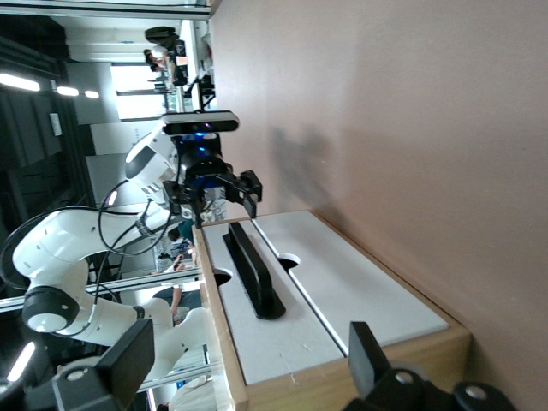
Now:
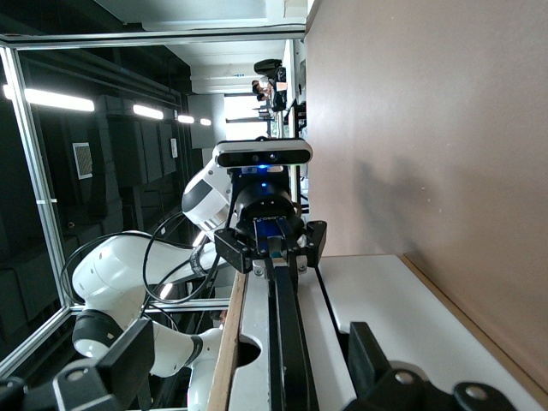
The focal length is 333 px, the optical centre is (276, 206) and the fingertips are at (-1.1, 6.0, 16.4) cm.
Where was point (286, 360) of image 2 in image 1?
[256, 266]
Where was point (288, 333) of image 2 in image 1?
[253, 255]
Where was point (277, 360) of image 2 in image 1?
[250, 269]
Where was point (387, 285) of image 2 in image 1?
[303, 228]
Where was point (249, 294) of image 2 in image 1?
[211, 244]
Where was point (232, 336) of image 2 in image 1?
[209, 269]
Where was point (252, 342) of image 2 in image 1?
[223, 273]
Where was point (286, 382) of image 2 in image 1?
[259, 277]
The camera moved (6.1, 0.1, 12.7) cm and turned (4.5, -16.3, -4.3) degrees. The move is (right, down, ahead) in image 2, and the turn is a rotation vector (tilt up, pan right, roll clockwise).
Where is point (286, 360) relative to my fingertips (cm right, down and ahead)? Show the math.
Same point in image 1: (256, 266)
Lens distortion: small
With the camera's turn undone = (256, 266) rotated by (-4.5, 16.3, 4.3) degrees = (347, 297)
Disparity in y = 297 − 360 = -63 px
Pixels from centre = 297 − 206 = 91 px
Depth = (focal length × move down − pixels from centre × move ahead) ÷ disparity = (333 × 0.1 − 91 × 12.7) ÷ (-63) = (33.3 − 1155.7) ÷ (-63) = -1122.4 ÷ (-63) = 17.8 cm
Right of the camera = (x − centre x) × depth ÷ focal length = (286 − 276) × 17.8 ÷ 333 = 0.5 cm
Down from the camera = (y − centre y) × depth ÷ focal length = (360 − 206) × 17.8 ÷ 333 = 8.2 cm
Offset = (right, down, depth) − fingertips = (0.5, 8.2, 17.8) − (-1.1, 6.0, 16.4) = (1.6, 2.2, 1.4) cm
Would closing now pinch that exact spot? no
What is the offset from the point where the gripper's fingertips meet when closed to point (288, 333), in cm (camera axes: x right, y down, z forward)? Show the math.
Same point in image 1: (253, 255)
Lens distortion: small
With the camera's turn undone = (253, 255) rotated by (-4.5, 16.3, 4.3) degrees = (344, 285)
Disparity in x = 344 − 288 = 56 px
Pixels from centre = 344 − 276 = 68 px
Depth = (focal length × move right − pixels from centre × move ahead) ÷ disparity = (333 × 6.1 − 68 × 12.7) ÷ 56 = (2031.3 − 863.6) ÷ 56 = 1167.7 ÷ 56 = 20.9 cm
Right of the camera = (x − centre x) × depth ÷ focal length = (288 − 276) × 20.9 ÷ 333 = 0.8 cm
Down from the camera = (y − centre y) × depth ÷ focal length = (333 − 206) × 20.9 ÷ 333 = 8.0 cm
Offset = (right, down, depth) − fingertips = (0.8, 8.0, 20.9) − (-1.1, 6.0, 16.4) = (1.9, 2.0, 4.5) cm
Would closing now pinch that exact spot? no
